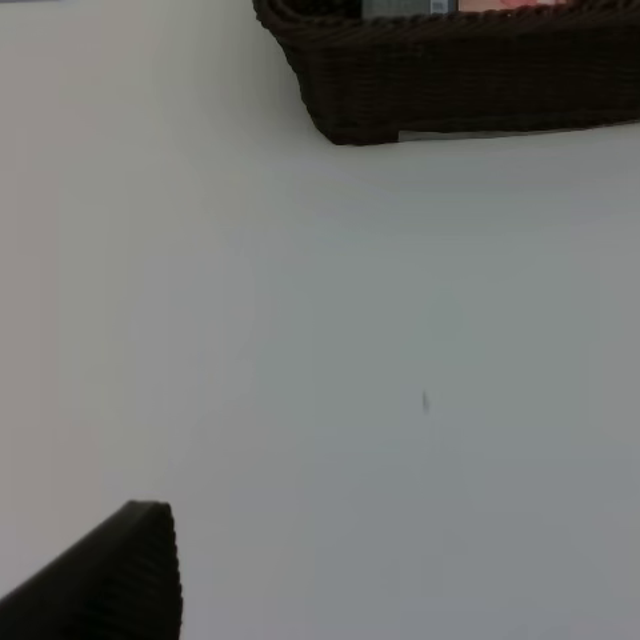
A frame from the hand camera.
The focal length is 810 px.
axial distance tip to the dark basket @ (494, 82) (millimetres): 410
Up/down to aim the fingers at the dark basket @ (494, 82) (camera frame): up
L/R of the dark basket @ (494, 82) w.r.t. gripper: right
